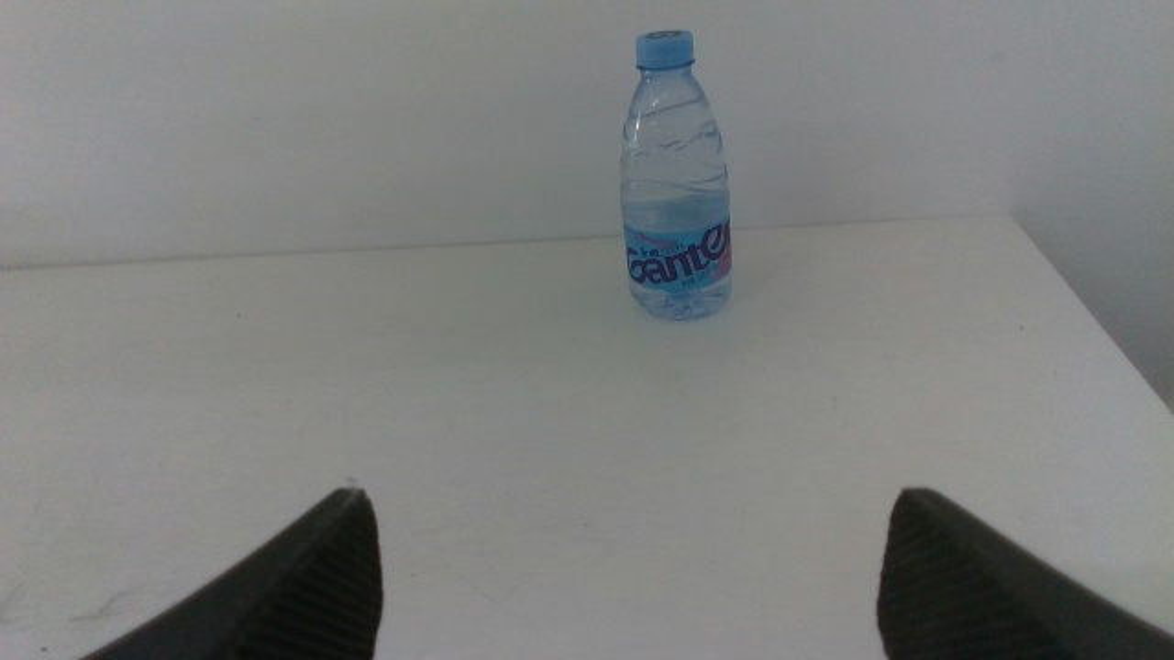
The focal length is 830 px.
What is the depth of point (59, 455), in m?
0.447
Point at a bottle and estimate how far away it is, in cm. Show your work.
Position in the image: (674, 191)
Edges: (621, 176), (724, 173)
Apparent span = sqrt((724 - 621)^2 + (176 - 173)^2) = 103 px
True span: about 5.9 cm
Depth = focal length * true span / apparent span = 830 * 5.9 / 103 = 47.5 cm
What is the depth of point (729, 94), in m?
0.584
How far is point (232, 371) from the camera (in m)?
0.509
